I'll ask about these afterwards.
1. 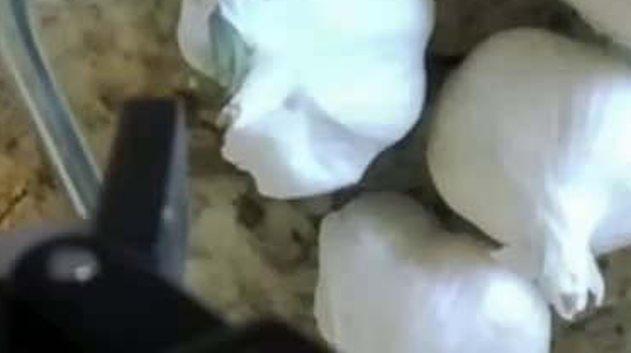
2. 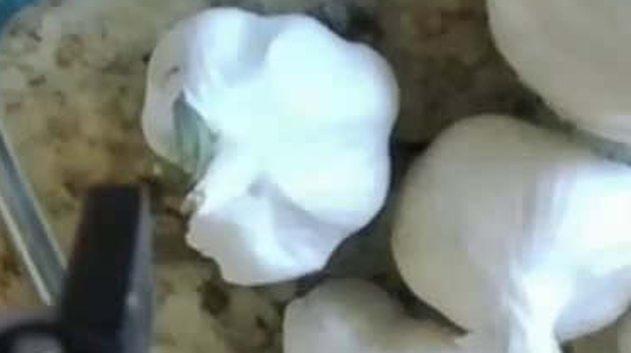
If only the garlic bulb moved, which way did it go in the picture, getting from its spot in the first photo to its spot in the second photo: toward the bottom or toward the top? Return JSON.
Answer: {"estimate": "toward the bottom"}
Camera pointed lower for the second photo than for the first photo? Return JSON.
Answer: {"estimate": "no"}
